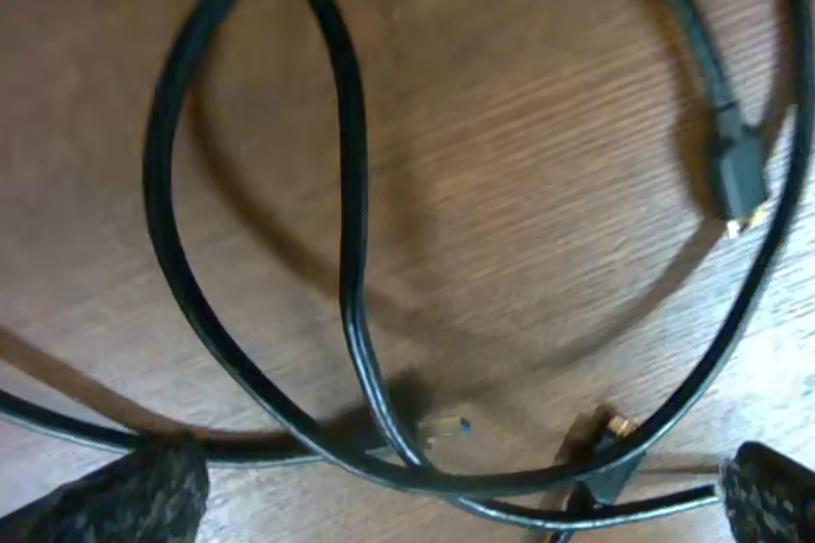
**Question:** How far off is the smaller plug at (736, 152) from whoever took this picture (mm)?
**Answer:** About 152 mm

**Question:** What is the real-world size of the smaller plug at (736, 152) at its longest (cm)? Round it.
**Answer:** About 4 cm

